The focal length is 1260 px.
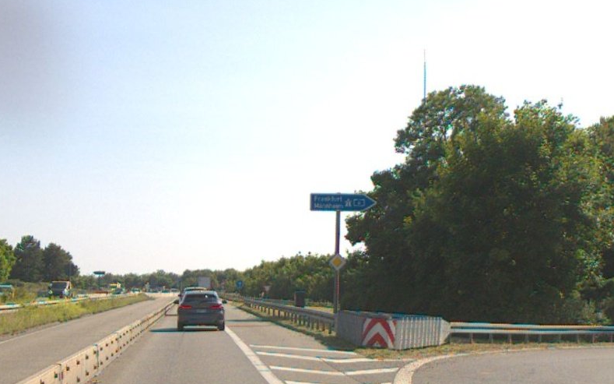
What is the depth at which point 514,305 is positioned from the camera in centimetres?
5760

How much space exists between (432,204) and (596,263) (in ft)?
28.5

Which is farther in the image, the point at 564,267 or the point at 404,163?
the point at 404,163

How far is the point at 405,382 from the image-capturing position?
72.8 ft

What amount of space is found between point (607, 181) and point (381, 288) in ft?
40.0

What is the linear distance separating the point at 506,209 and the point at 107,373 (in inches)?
1712

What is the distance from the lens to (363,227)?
72.6m

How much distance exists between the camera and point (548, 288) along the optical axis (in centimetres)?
5805

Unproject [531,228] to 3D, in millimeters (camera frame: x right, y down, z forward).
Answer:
(9940, 1583, 56588)

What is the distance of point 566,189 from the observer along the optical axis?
5697 centimetres

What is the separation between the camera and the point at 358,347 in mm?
32158

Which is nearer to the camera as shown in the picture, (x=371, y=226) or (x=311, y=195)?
(x=311, y=195)

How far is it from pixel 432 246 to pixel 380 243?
19.9 feet

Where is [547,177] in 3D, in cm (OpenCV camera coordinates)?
(1103, -60, 5879)

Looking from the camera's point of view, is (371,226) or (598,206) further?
(371,226)

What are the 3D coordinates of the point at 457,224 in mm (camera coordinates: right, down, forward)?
(6886, 1468, 58375)

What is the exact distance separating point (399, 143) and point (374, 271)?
400 inches

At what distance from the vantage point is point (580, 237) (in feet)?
206

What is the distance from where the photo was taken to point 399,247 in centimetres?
6841

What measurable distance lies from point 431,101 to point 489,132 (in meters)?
13.6

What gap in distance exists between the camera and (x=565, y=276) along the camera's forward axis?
59.4 meters
